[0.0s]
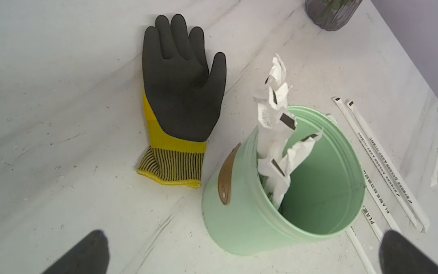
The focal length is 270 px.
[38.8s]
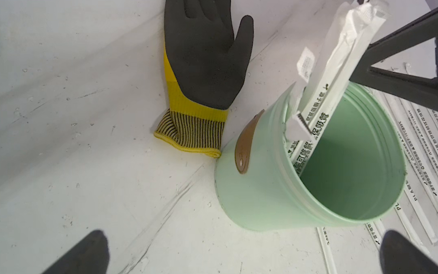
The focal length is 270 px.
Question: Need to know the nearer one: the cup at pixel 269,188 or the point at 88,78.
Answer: the cup at pixel 269,188

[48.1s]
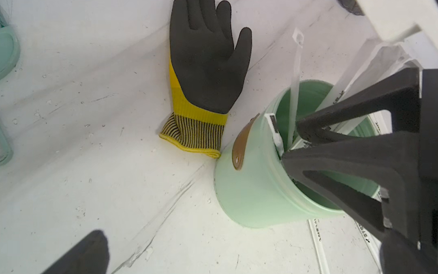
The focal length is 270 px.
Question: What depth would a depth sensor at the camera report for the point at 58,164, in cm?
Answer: 30.1 cm

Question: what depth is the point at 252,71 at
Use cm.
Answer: 40.3 cm

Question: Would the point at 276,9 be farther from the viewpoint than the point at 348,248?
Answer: yes

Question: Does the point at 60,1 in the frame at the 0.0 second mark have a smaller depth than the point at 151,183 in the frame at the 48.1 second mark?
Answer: no

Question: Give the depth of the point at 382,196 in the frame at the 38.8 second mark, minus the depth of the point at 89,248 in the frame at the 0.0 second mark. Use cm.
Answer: 10.6 cm

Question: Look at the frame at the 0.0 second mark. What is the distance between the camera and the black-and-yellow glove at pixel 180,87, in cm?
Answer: 37.1 cm

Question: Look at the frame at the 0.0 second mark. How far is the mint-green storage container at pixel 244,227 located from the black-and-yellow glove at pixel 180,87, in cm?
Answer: 19.6 cm

